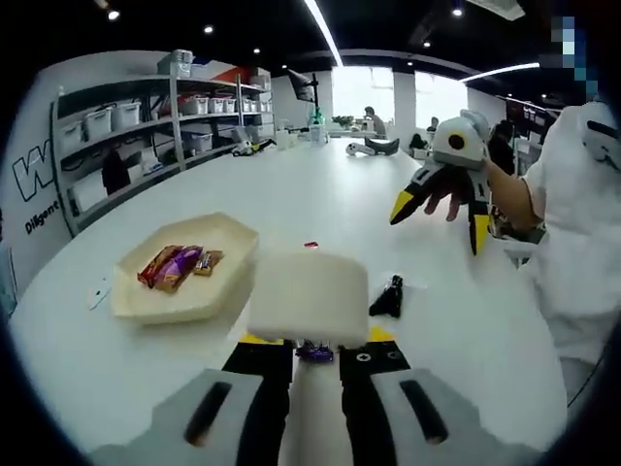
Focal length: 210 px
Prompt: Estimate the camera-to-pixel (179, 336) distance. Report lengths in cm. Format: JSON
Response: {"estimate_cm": 14.3}

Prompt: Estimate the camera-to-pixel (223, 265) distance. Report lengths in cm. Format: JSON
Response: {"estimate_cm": 22.2}

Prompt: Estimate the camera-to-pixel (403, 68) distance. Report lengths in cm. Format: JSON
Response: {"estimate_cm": 365.3}

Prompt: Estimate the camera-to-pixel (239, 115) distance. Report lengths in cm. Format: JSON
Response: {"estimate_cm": 285.3}

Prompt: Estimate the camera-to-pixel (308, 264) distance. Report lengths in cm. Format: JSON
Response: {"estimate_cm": 8.4}

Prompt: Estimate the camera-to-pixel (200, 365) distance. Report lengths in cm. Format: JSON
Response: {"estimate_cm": 12.1}

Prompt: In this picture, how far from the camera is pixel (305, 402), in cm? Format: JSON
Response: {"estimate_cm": 10.2}

